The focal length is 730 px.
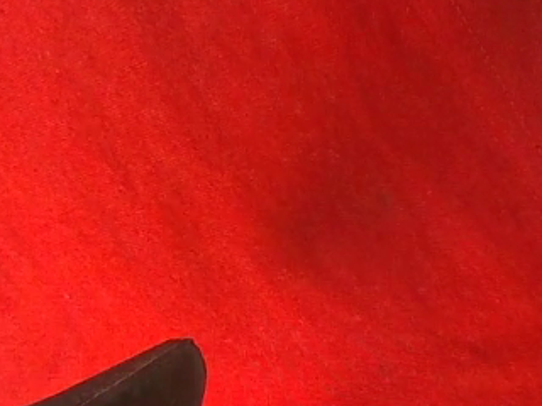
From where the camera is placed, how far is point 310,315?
0.556 feet

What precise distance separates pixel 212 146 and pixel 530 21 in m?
0.073

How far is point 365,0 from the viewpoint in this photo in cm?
13.2

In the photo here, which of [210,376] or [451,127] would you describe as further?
[210,376]

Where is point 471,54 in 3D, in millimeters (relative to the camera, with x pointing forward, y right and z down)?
(126, 35, -26)

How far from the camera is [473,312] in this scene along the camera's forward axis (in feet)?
0.483

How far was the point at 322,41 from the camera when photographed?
0.457 feet

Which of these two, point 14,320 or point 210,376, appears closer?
point 210,376

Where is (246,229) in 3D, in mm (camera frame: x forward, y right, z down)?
(167, -5, 6)

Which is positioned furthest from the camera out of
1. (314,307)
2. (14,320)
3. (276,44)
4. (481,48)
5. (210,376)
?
(14,320)

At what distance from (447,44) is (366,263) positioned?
0.166ft

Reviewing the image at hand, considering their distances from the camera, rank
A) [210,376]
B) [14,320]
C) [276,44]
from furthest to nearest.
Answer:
1. [14,320]
2. [210,376]
3. [276,44]

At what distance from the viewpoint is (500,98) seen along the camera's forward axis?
0.126m

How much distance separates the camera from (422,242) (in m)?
0.146

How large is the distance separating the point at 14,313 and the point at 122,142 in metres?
0.076

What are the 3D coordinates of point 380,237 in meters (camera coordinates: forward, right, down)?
(0.151, 0.023, 0.007)

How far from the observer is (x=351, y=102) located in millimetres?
142

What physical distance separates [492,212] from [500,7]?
0.126ft

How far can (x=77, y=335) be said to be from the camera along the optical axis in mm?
213

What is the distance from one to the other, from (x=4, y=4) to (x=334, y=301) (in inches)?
3.71

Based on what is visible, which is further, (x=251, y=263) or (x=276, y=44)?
(x=251, y=263)

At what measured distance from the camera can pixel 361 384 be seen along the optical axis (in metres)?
0.171
